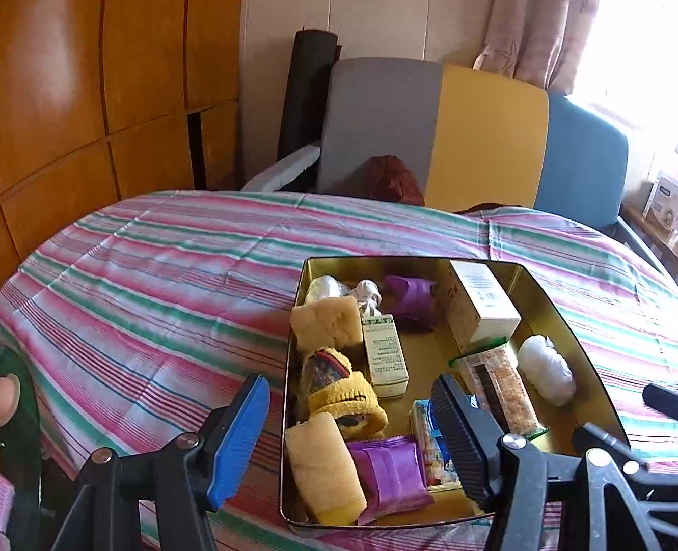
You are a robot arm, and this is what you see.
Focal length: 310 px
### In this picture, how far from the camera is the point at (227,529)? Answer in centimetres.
15.6cm from the camera.

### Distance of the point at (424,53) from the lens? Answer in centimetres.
That's 97.5cm.

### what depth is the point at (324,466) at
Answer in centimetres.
Close to 15.5cm.

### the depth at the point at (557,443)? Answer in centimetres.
It's roughly 20.3cm from the lens.

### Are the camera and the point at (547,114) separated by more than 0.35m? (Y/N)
Y.

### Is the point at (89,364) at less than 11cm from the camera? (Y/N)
N.

